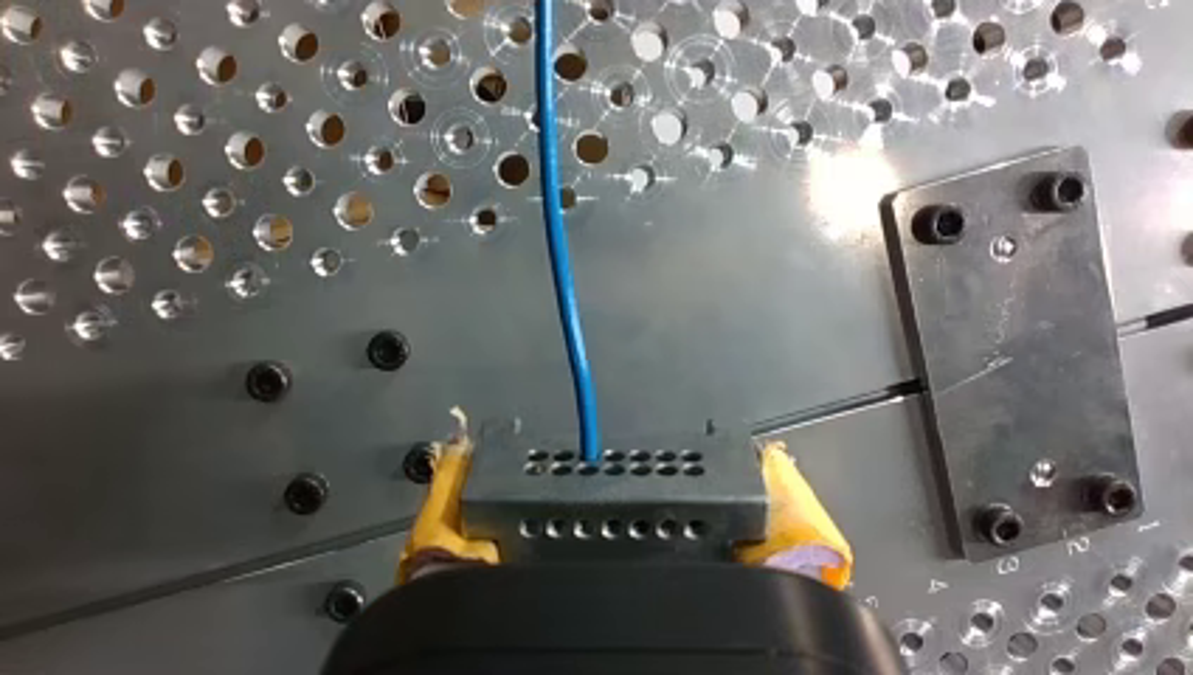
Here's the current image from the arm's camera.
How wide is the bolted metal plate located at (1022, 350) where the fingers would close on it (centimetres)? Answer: About 5.1 centimetres across.
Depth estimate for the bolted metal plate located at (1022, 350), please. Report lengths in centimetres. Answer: Looks like 21.7 centimetres.
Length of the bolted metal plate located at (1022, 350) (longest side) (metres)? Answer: It's about 0.100 metres long.
